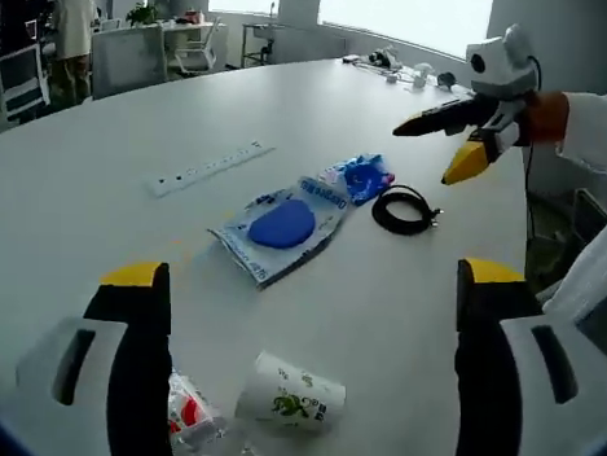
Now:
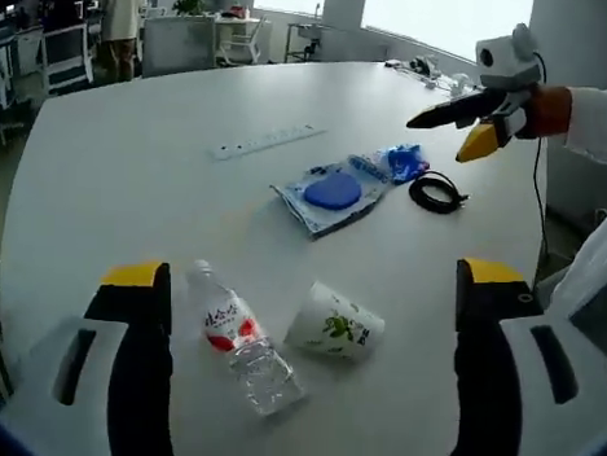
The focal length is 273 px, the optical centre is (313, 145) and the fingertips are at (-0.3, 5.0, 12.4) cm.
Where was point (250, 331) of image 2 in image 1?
[194, 413]
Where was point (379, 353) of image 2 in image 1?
[342, 424]
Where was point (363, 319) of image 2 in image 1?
[317, 394]
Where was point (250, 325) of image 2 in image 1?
[193, 407]
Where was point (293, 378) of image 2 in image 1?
[249, 450]
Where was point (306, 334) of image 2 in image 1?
[255, 412]
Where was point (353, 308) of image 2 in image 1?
[306, 382]
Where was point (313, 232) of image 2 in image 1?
[260, 281]
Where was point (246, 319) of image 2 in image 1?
[188, 400]
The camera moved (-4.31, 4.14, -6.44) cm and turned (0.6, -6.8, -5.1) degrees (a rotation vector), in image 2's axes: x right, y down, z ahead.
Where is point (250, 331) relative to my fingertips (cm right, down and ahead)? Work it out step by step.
Same point in image 1: (194, 413)
Lens distortion: too large to triangulate
Depth ~ 18.9 cm
Right of the camera ~ -5.4 cm
Down from the camera ~ 15.8 cm
Offset = (right, down, depth) - fingertips = (-5.4, 15.8, 18.9) - (-0.3, 5.0, 12.4) = (-5.1, 10.8, 6.5) cm
Would the fingertips close on that exact spot? no
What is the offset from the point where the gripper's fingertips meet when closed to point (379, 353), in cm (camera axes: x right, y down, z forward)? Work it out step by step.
Same point in image 1: (342, 424)
Lens distortion: too large to triangulate
Depth ~ 22.6 cm
Right of the camera ~ 7.1 cm
Down from the camera ~ 22.4 cm
Offset = (right, down, depth) - fingertips = (7.1, 22.4, 22.6) - (-0.3, 5.0, 12.4) = (7.4, 17.4, 10.2) cm
Would the fingertips close on that exact spot? no
